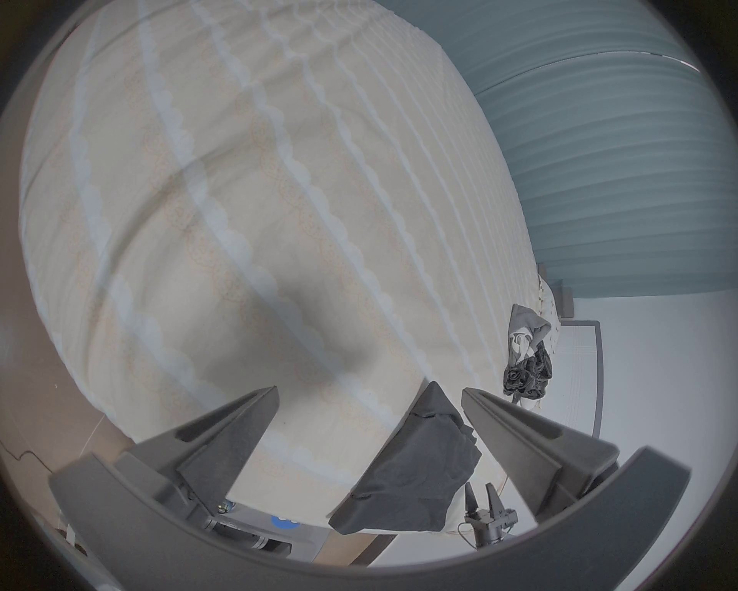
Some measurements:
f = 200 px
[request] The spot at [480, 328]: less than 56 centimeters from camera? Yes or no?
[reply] yes
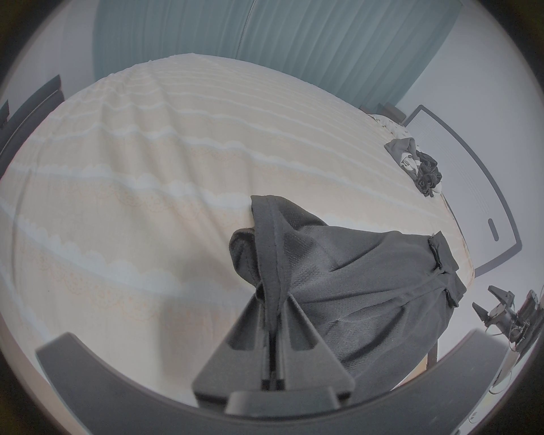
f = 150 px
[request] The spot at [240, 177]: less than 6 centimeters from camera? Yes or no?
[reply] no
